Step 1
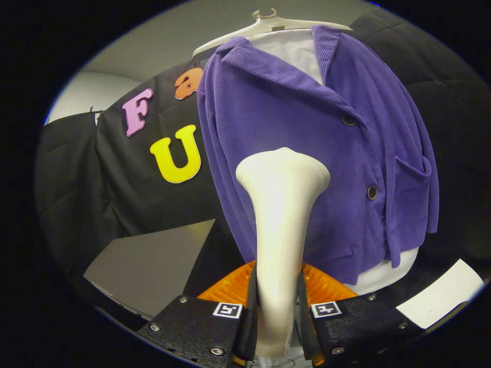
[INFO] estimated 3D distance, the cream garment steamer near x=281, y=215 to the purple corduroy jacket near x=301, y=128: 15.4 cm
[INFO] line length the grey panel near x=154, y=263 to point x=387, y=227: 42.5 cm
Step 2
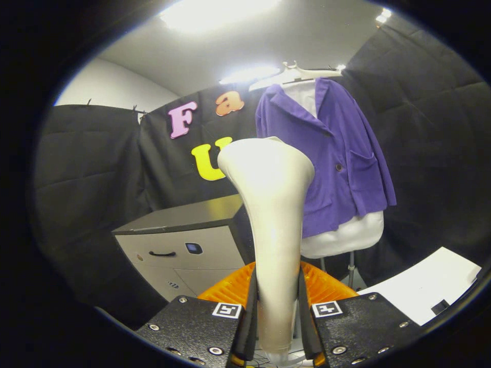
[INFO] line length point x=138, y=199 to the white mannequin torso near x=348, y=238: 128.6 cm
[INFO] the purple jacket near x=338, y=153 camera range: 42.0 cm
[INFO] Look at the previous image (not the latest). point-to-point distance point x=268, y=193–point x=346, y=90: 21.6 cm
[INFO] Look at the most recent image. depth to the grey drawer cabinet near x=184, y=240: 36.0 cm
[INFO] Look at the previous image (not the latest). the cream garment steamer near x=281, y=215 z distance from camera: 11.8 cm
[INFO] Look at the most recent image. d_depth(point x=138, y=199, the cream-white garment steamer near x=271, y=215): 94.5 cm
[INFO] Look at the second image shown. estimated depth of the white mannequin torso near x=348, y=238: 40.7 cm
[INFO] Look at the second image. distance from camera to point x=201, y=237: 34.3 cm
